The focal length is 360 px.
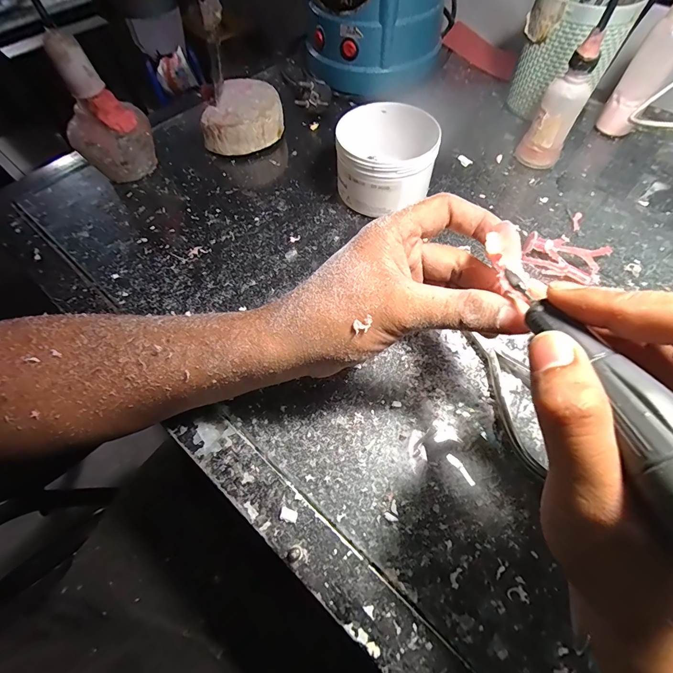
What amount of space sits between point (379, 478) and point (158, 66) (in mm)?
879

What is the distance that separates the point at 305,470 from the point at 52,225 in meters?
0.35

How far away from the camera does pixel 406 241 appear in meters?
0.20

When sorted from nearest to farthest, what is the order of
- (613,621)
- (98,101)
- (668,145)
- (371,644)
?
(613,621), (371,644), (98,101), (668,145)

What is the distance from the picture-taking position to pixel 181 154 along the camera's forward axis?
409 millimetres

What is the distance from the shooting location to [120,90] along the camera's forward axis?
2.337ft

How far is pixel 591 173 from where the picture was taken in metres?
0.38

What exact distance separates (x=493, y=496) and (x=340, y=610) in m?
0.11

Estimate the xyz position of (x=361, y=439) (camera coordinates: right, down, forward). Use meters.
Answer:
(0.017, 0.069, 0.241)

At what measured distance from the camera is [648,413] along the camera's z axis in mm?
108

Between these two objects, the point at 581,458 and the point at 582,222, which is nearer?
the point at 581,458

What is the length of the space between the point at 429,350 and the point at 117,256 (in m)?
0.29

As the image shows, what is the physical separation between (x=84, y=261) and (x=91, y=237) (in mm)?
33

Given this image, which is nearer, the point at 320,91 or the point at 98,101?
the point at 98,101

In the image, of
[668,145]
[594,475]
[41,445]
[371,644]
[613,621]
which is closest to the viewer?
[594,475]

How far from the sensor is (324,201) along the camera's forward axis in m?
0.36

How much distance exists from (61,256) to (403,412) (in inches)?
13.59

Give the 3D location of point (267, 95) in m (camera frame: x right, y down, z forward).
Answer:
(-0.075, -0.263, 0.389)

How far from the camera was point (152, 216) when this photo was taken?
355mm

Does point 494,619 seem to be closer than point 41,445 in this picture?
Yes

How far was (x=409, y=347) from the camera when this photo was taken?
0.902ft

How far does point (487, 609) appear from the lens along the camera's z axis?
0.20 metres

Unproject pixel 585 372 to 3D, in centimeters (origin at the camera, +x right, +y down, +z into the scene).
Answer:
(8.3, 1.2, 11.9)
